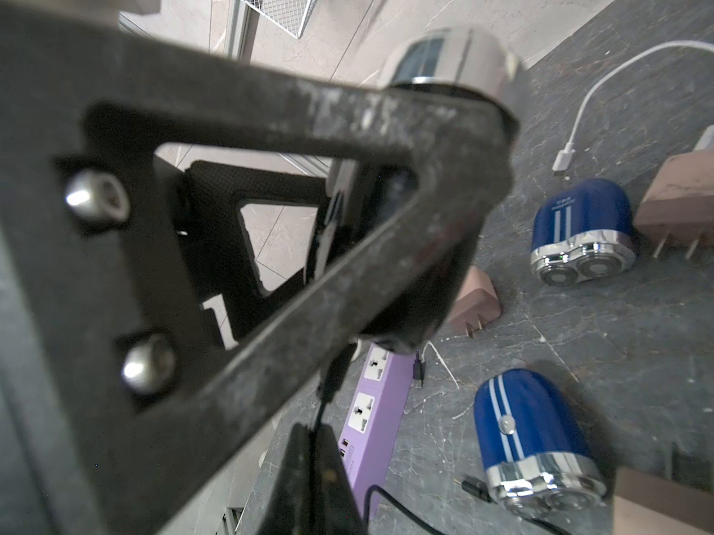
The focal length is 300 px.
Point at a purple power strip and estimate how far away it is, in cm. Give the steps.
Location: (367, 440)
Edge pixels: (344, 423), (395, 437)
Size in the image = √((395 - 344)² + (437 - 423)²) = 53 px
True size ≈ 5.4 cm
Depth = focal length · true size / size in the image = 300 · 5.4 / 53 = 30.6 cm
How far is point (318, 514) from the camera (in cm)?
6.5
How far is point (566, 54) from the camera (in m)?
0.359
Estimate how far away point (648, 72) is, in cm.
25.2
